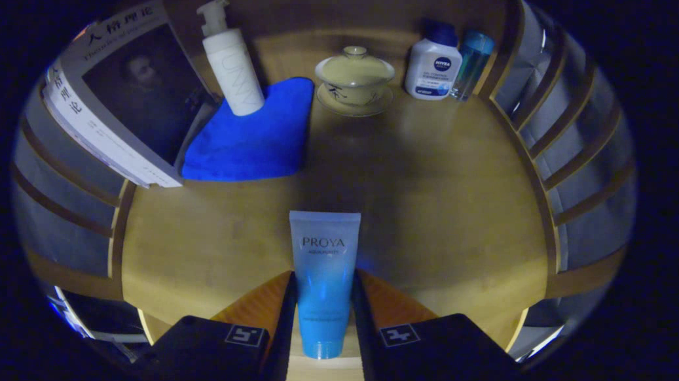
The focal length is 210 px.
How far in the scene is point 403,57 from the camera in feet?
0.643

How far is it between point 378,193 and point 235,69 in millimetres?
205

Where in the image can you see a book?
[125, 92]

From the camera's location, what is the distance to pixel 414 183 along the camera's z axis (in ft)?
0.599

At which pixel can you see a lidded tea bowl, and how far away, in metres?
(355,79), 0.166 metres

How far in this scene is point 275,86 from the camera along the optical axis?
0.225m

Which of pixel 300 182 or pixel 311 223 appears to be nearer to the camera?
pixel 311 223

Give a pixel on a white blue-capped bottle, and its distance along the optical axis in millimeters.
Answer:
(433,66), 173 millimeters

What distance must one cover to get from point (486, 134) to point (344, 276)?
24.9cm

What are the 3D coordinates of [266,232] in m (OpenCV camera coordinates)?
(-0.061, 0.041, 0.165)

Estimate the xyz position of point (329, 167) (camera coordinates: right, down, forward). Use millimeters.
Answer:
(-9, -24, 191)

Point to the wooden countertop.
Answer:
[446, 212]

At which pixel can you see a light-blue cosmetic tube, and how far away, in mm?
[323,259], 119 mm

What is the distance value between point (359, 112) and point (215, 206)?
0.604 ft

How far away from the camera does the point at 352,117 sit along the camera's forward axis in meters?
0.218

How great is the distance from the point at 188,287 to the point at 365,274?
16.5 centimetres

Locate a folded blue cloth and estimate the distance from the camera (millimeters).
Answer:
(249, 142), 188 millimeters

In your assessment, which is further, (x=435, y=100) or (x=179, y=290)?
(x=435, y=100)

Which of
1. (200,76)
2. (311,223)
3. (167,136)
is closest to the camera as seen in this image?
(311,223)

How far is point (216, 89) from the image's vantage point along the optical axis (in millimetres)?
226

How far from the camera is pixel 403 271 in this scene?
15.0 cm

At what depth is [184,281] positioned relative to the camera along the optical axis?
0.142m

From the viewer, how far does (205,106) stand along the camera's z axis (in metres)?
0.222
